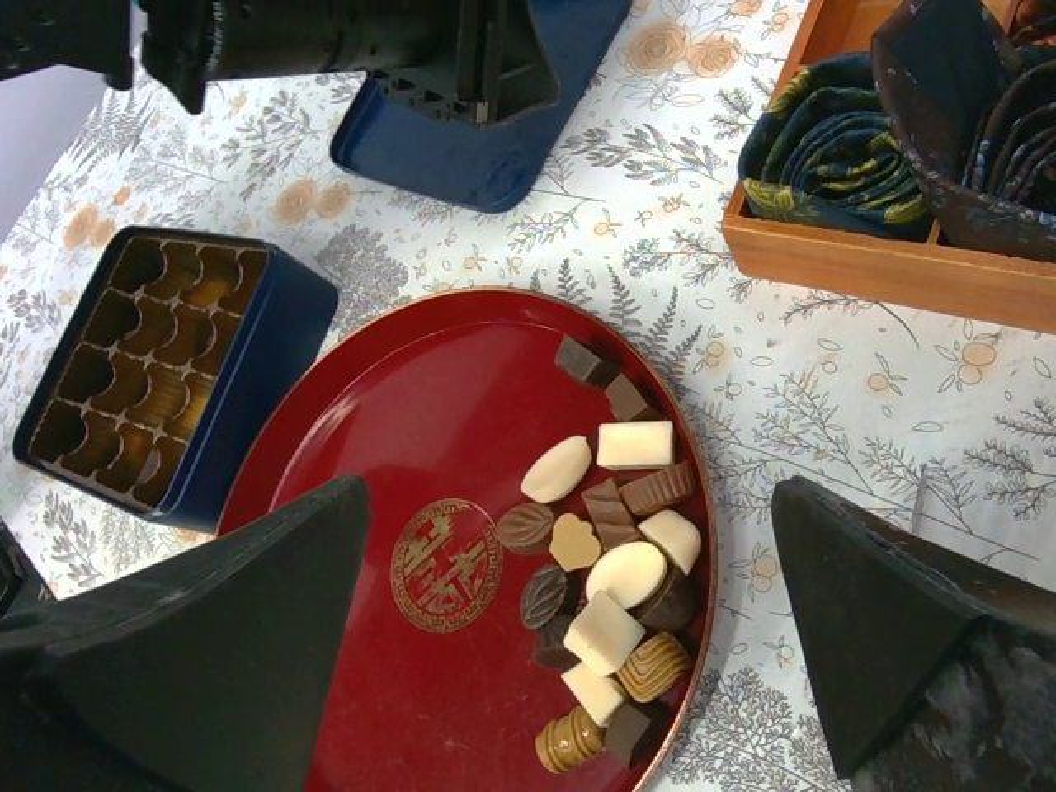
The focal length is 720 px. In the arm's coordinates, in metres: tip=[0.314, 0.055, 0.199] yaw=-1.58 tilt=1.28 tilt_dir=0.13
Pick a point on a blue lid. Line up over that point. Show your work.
Blue lid: at (487, 149)
Going straight down, the gripper lands at: (753, 594)
Error right in the image ≈ -0.146 m
Error up in the image ≈ 0.292 m
Image right, in the arm's axes = (cos(yaw), sin(yaw)) = (cos(-1.58), sin(-1.58)) = (-0.009, -1.000)
Image up, in the arm's axes = (-sin(yaw), cos(yaw)) = (1.000, -0.009)
Move = error right × image right + error up × image up = -0.146 × (-0.009, -1.000) + 0.292 × (1.000, -0.009) = (0.293, 0.143) m
Goal = tip + move = (0.314, 0.055) + (0.293, 0.143) = (0.607, 0.198) m
Length of the move = √(0.293² + 0.143²) = 0.326 m
Lined up before the move (within 0.02 m)? 0.326 ≥ 0.02, so no
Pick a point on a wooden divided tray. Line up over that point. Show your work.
Wooden divided tray: at (990, 281)
Going straight down, the gripper lands at: (753, 594)
Error right in the image ≈ 0.112 m
Error up in the image ≈ 0.111 m
Image right, in the arm's axes = (cos(yaw), sin(yaw)) = (cos(-1.58), sin(-1.58)) = (-0.009, -1.000)
Image up, in the arm's axes = (-sin(yaw), cos(yaw)) = (1.000, -0.009)
Move = error right × image right + error up × image up = 0.112 × (-0.009, -1.000) + 0.111 × (1.000, -0.009) = (0.110, -0.113) m
Goal = tip + move = (0.314, 0.055) + (0.110, -0.113) = (0.424, -0.058) m
Length of the move = √(0.110² + (-0.113)²) = 0.158 m
Lined up before the move (within 0.02 m)? 0.158 ≥ 0.02, so no
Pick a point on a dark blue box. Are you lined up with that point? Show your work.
Dark blue box: at (165, 380)
Going straight down, the gripper lands at: (753, 594)
Error right in the image ≈ -0.372 m
Error up in the image ≈ 0.154 m
Image right, in the arm's axes = (cos(yaw), sin(yaw)) = (cos(-1.58), sin(-1.58)) = (-0.009, -1.000)
Image up, in the arm's axes = (-sin(yaw), cos(yaw)) = (1.000, -0.009)
Move = error right × image right + error up × image up = -0.372 × (-0.009, -1.000) + 0.154 × (1.000, -0.009) = (0.157, 0.371) m
Goal = tip + move = (0.314, 0.055) + (0.157, 0.371) = (0.471, 0.426) m
Length of the move = √(0.157² + 0.371²) = 0.403 m
Lined up (within 0.02 m)? 0.403 ≥ 0.02, so no
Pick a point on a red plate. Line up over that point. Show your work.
Red plate: at (363, 413)
Going straight down, the gripper lands at: (753, 594)
Error right in the image ≈ -0.225 m
Error up in the image ≈ 0.118 m
Image right, in the arm's axes = (cos(yaw), sin(yaw)) = (cos(-1.58), sin(-1.58)) = (-0.009, -1.000)
Image up, in the arm's axes = (-sin(yaw), cos(yaw)) = (1.000, -0.009)
Move = error right × image right + error up × image up = -0.225 × (-0.009, -1.000) + 0.118 × (1.000, -0.009) = (0.120, 0.224) m
Goal = tip + move = (0.314, 0.055) + (0.120, 0.224) = (0.434, 0.279) m
Length of the move = √(0.120² + 0.224²) = 0.254 m
Lined up before the move (within 0.02 m)? 0.254 ≥ 0.02, so no
